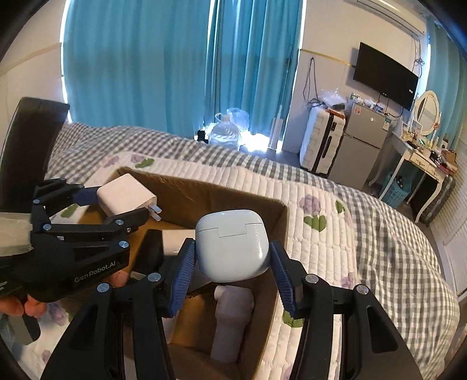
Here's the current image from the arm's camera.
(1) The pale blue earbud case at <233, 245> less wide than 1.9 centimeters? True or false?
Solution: False
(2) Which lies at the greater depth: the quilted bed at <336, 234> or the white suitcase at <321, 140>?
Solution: I think the white suitcase.
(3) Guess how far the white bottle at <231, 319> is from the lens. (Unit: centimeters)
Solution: The camera is 16.7 centimeters from the white bottle at <231, 319>.
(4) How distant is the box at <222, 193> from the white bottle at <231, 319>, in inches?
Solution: Estimated: 5.6 inches.
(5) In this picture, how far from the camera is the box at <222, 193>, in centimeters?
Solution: Somewhere near 19.4 centimeters.
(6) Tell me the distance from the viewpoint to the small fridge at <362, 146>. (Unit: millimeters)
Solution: Close to 1236 millimeters.
